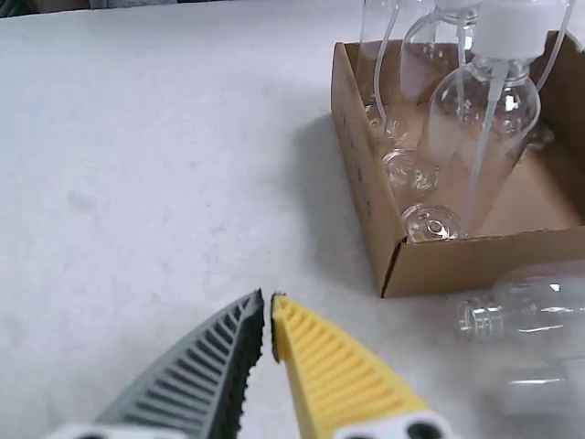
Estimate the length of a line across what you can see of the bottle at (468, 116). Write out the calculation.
Actual size ≈ 3.9 cm
Opposite edges: (430, 105), (525, 134)
Size in pixels = sqrt((525 - 430)^2 + (134 - 105)^2) = 99 px
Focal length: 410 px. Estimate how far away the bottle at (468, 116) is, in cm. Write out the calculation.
Depth = focal length * actual size / size in pixels = 410 * 3.9 / 99 = 16.2 cm
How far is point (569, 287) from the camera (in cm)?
21.0
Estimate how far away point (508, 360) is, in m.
0.188
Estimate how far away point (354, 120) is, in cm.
22.7
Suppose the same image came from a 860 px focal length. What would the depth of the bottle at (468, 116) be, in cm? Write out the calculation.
Depth = focal length * actual size / size in pixels = 860 * 3.9 / 99 = 33.9 cm
